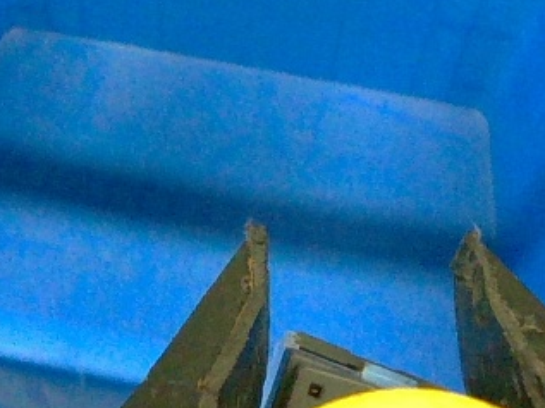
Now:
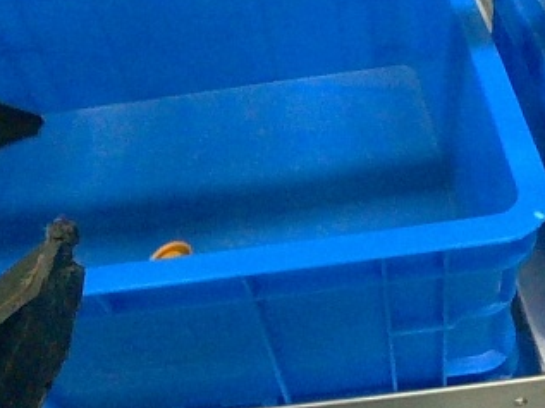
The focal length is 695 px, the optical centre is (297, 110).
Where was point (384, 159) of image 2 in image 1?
[429, 217]
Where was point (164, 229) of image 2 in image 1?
[159, 223]
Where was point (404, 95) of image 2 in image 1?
[469, 147]
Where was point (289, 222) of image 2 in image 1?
[304, 259]
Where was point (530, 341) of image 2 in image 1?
out of view
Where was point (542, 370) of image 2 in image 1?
out of view
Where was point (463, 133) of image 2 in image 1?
out of view
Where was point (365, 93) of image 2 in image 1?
[425, 130]
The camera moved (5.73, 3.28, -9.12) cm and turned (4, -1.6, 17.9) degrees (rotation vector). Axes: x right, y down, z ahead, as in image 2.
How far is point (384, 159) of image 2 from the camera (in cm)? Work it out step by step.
Match in image 1: (429, 217)
Lens distortion: small
Without the rotation = (429, 217) rotated by (-4, 1.6, -17.9) degrees = (485, 217)
Shift in x = 485 - 384 = 101 px
Pixels from centre = 485 - 297 = 188 px
Depth = (focal length × move right - pixels from centre × move ahead) / shift = (695 × 5.73 - 188 × (-9.12)) / 101 = (3982.35 - (-1714.56)) / 101 = 5696.91 / 101 = 56.4 cm
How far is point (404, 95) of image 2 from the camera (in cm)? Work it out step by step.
Match in image 1: (469, 147)
Lens distortion: small
Without the rotation = (469, 147) rotated by (-4, 1.6, -17.9) degrees = (501, 137)
Shift in x = 501 - 404 = 97 px
Pixels from centre = 501 - 297 = 204 px
Depth = (focal length × move right - pixels from centre × move ahead) / shift = (695 × 5.73 - 204 × (-9.12)) / 97 = (3982.35 - (-1860.48)) / 97 = 5842.83 / 97 = 60.2 cm
